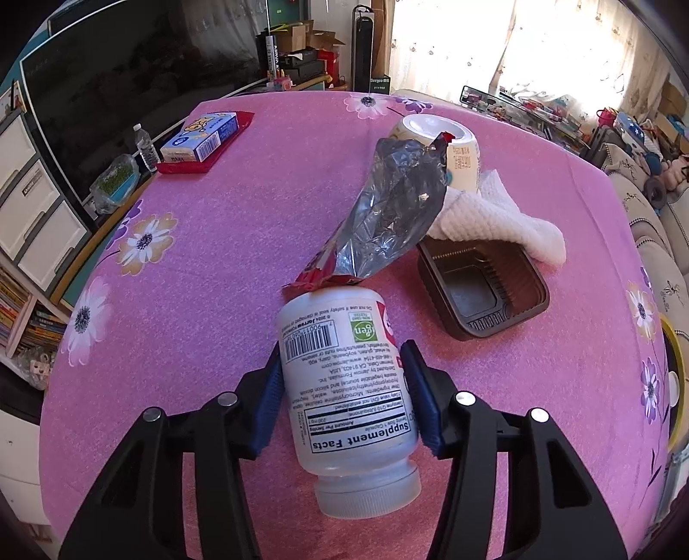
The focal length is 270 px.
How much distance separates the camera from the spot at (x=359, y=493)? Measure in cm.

The spot at (x=359, y=493) sits about 6 cm away.

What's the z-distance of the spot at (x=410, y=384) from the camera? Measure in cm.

Its depth is about 9 cm.

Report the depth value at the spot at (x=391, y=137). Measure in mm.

Approximately 170 mm.

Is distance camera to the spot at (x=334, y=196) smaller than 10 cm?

No.

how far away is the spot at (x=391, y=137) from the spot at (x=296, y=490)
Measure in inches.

~9 in

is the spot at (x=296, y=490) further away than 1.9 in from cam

Yes.

